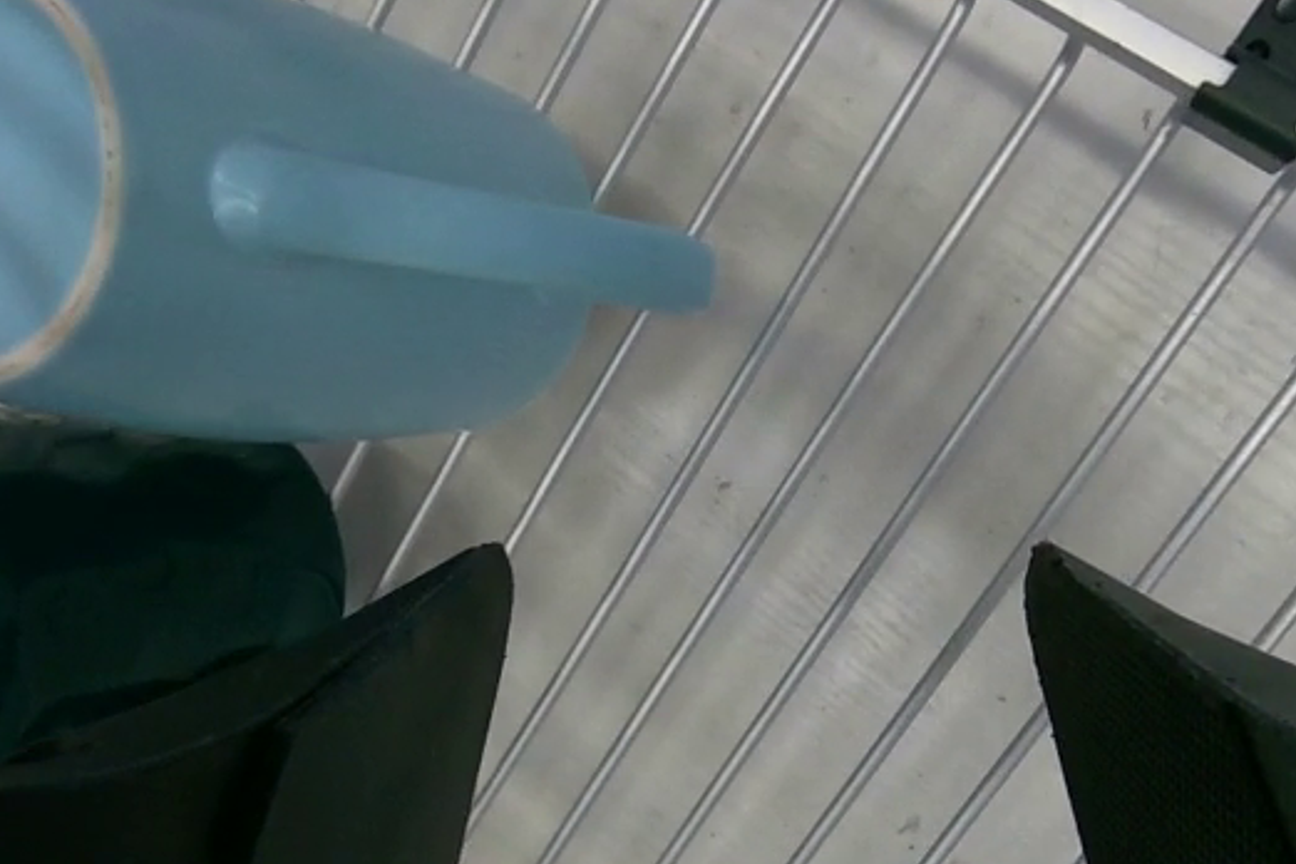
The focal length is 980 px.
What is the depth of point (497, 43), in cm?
26.8
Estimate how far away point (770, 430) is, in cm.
25.7
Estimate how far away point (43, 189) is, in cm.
12.6
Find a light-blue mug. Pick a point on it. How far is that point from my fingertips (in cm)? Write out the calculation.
Where the fingertips would meet: at (760, 547), depth: about 14.9 cm
Light-blue mug: at (249, 222), depth: about 12.9 cm
Forward = object depth - fingertip depth = 12.9 - 14.9 = -2.0 cm
Right of the fingertips: about -6.8 cm
Down from the fingertips: about -4.6 cm
Distance = sqrt(forward^2 + right^2 + down^2) = sqrt((-2.0)^2 + (-6.8)^2 + (-4.6)^2) = 8.4 cm
